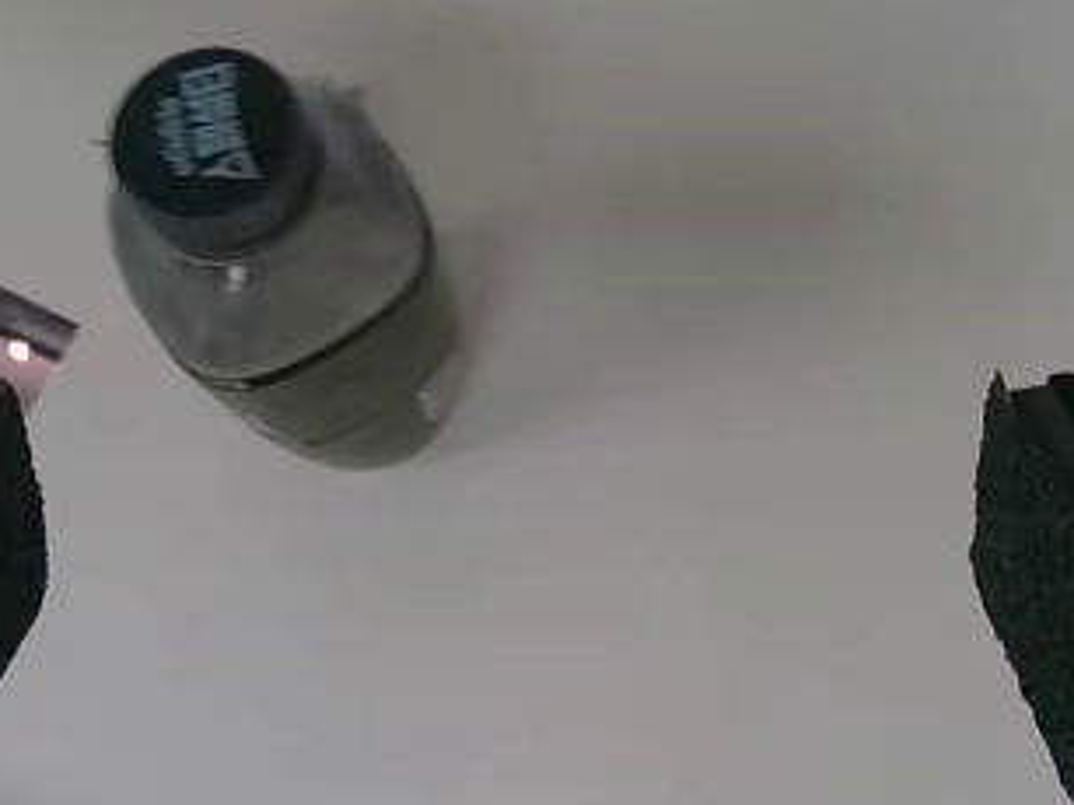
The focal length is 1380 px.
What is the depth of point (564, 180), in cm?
43.8
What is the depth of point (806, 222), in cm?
43.2
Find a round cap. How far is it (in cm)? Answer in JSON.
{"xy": [211, 148], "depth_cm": 26.5}
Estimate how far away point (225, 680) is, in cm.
39.0
